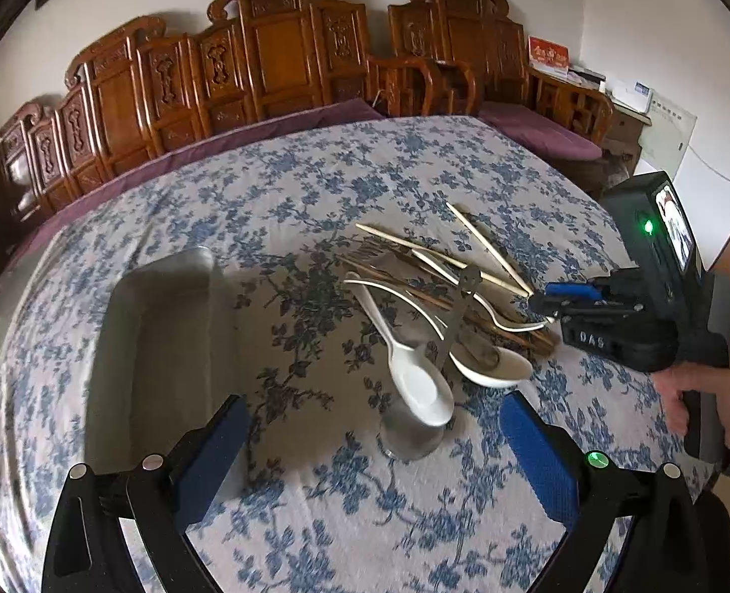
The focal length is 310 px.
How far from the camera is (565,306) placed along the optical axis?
198mm

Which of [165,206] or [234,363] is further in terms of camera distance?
[165,206]

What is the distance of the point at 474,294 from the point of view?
0.831 ft

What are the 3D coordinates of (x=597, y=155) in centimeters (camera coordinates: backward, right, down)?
(-81.5, 85.3, -53.8)

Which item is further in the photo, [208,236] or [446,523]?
[208,236]

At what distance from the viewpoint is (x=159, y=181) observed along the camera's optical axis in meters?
0.504

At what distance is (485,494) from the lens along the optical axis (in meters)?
0.162

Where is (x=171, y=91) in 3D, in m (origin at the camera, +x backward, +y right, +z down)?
(-0.836, -0.765, -0.814)

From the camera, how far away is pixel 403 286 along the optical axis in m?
0.279

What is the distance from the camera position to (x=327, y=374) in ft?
0.750

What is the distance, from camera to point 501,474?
0.558 feet

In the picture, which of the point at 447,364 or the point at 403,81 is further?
the point at 403,81

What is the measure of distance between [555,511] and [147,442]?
26.9 cm

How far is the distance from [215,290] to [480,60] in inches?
59.48

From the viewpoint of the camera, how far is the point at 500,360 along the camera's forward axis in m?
0.218

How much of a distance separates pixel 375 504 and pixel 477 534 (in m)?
0.071

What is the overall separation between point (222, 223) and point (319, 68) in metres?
0.997

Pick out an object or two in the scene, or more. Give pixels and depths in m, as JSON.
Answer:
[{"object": "metal tray", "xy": [165, 339], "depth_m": 0.249}]
